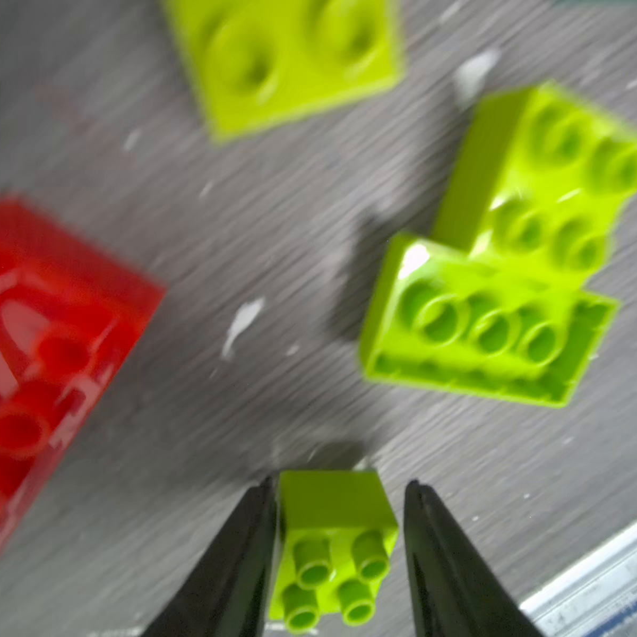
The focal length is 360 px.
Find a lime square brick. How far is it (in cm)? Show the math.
Position in the image: (339, 525)
Edge pixels: (282, 548), (390, 557)
Apparent span = sqrt((390 - 282)^2 + (557 - 548)^2) = 108 px
Real span: about 2.7 cm
Distance from the camera = focal length * real span / apparent span = 360 * 2.7 / 108 = 9.0 cm
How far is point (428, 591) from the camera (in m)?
0.064
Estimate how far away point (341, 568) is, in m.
0.094
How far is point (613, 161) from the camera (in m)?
0.071
